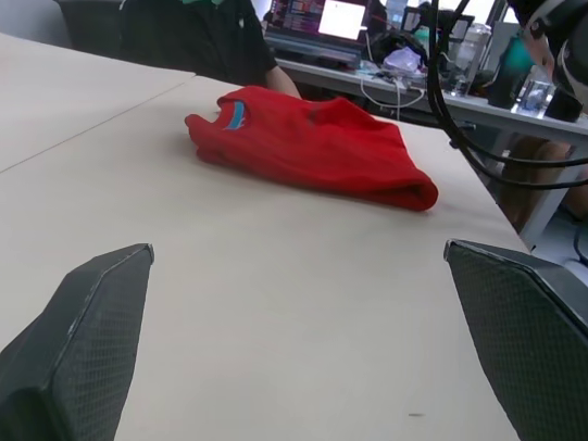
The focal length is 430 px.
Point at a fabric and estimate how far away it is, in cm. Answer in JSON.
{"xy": [200, 37], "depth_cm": 91.8}
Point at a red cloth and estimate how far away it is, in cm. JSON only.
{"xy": [325, 146], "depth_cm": 39.6}
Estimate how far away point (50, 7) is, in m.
0.809
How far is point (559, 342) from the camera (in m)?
0.064
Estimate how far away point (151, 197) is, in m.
0.296
